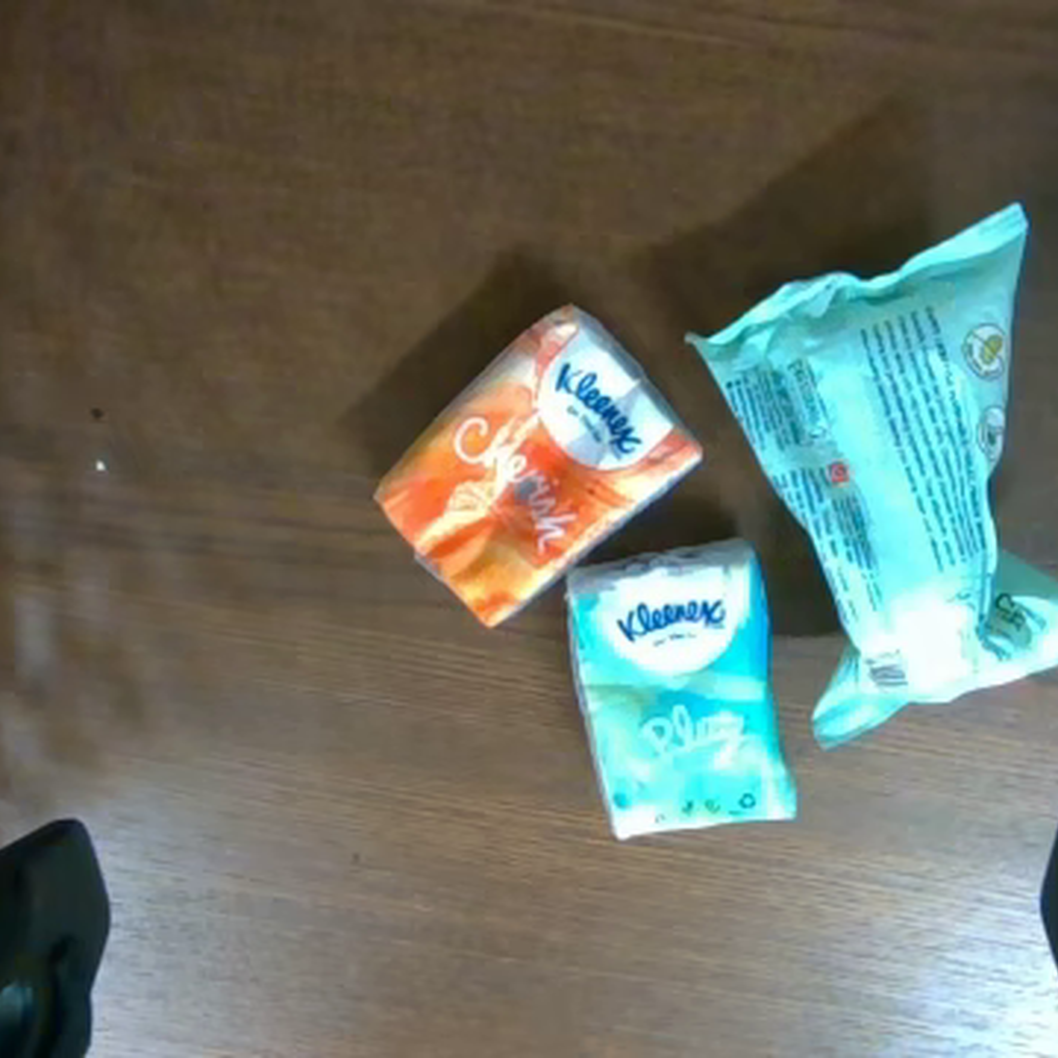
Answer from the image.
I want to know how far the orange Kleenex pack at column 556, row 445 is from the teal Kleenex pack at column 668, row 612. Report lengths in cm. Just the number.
5.3

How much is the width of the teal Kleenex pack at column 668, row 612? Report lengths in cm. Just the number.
5.0

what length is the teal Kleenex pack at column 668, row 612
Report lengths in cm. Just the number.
7.6

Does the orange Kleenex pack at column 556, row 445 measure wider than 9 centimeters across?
no

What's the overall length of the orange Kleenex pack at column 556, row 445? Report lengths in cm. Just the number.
7.8

